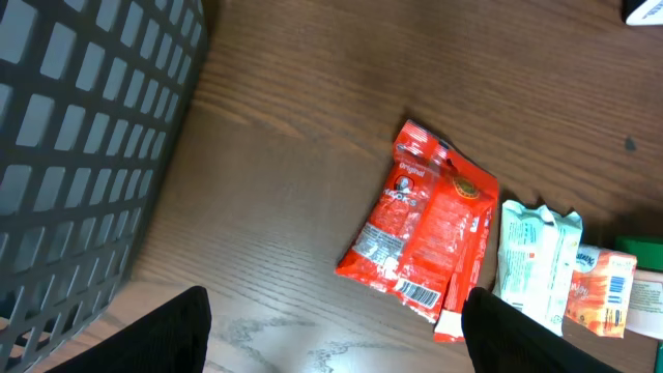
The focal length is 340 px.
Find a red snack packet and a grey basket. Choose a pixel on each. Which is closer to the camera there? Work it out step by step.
Red snack packet: at (410, 242), depth ~ 31.3 cm
Grey basket: at (102, 57), depth ~ 19.2 cm
Comparison: 19.2 < 31.3
Answer: grey basket
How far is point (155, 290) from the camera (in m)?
0.353
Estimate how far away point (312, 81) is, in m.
0.350
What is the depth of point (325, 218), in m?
0.349
